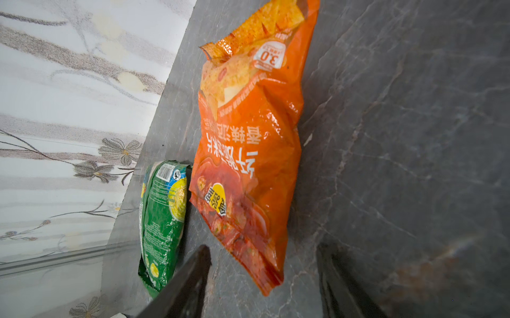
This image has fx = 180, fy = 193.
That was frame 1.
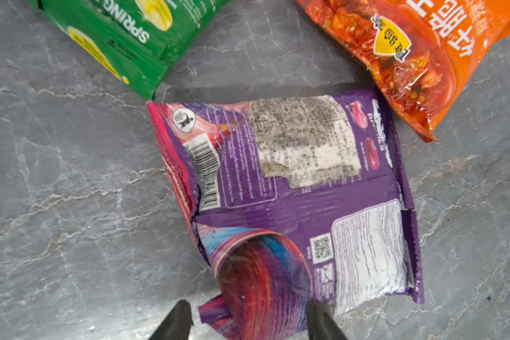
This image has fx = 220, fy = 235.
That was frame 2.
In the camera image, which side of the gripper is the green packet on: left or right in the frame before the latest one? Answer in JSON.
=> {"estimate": "left"}
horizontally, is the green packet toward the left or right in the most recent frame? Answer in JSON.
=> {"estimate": "left"}
